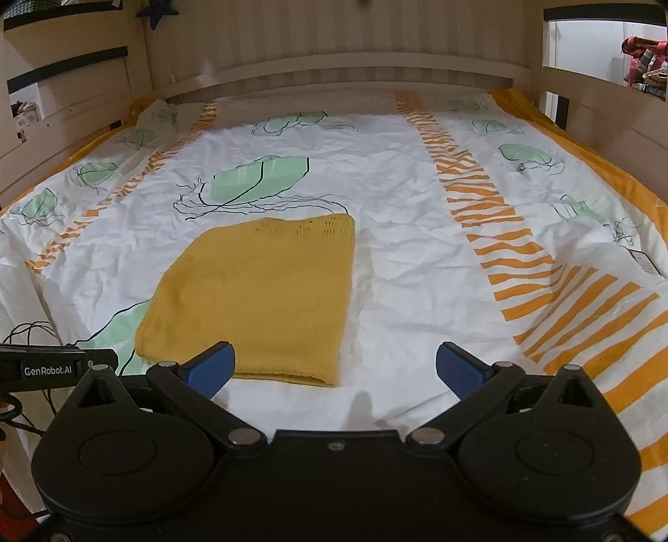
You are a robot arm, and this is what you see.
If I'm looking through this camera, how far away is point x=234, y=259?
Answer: 310 millimeters
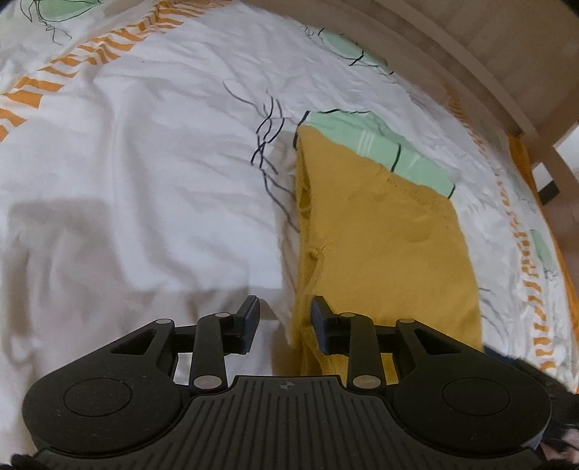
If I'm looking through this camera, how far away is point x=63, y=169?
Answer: 131 millimeters
